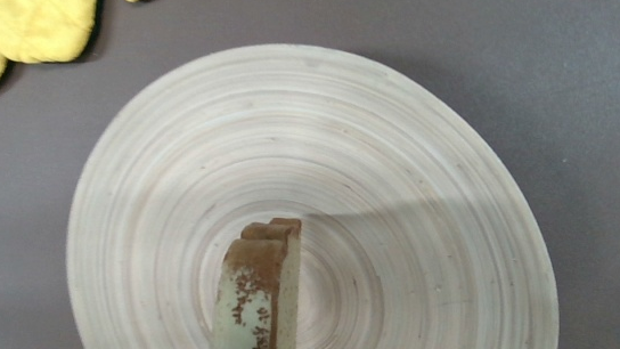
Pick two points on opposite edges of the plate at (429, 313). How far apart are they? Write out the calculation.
Actual size ≈ 29.2 cm
Edge pixels: (70, 223), (555, 291)
Size in pixels = √((555 − 70)² + (291 − 223)²) = 490 px
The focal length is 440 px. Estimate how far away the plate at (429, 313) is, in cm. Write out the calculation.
Depth = focal length × actual size ÷ size in pixels = 440 × 29.2 ÷ 490 = 26.2 cm
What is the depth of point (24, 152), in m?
0.359
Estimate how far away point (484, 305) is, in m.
0.227
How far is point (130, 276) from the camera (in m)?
0.315
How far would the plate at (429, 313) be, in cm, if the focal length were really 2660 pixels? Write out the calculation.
Depth = focal length × actual size ÷ size in pixels = 2660 × 29.2 ÷ 490 = 158.5 cm
